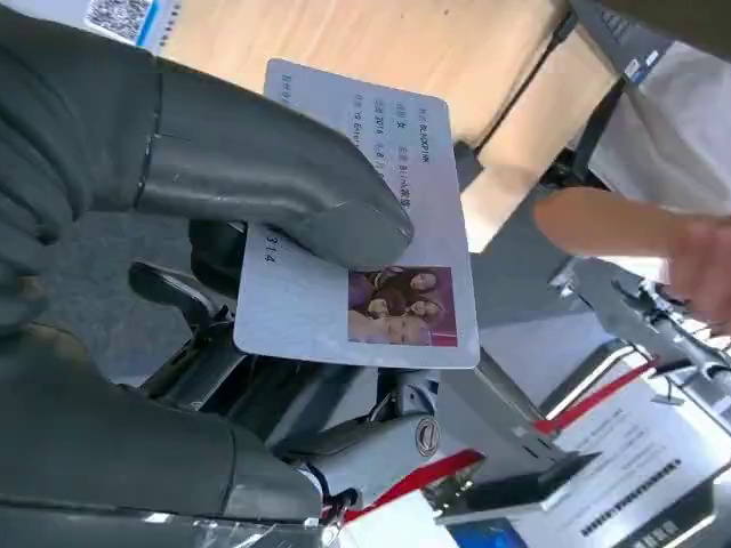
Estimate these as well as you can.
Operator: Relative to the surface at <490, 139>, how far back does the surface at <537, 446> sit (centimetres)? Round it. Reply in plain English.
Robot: Close to 93 centimetres.
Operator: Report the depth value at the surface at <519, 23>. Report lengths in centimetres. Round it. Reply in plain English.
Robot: Its depth is about 42 centimetres.
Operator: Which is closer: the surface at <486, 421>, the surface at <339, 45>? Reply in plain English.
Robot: It looks like the surface at <339, 45> is nearer.
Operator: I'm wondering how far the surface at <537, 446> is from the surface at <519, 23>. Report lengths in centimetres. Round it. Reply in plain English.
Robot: 131 centimetres
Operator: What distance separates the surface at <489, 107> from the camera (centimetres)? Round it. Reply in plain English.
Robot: Roughly 47 centimetres.
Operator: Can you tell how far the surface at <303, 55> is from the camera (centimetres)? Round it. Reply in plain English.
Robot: The depth is 32 centimetres.
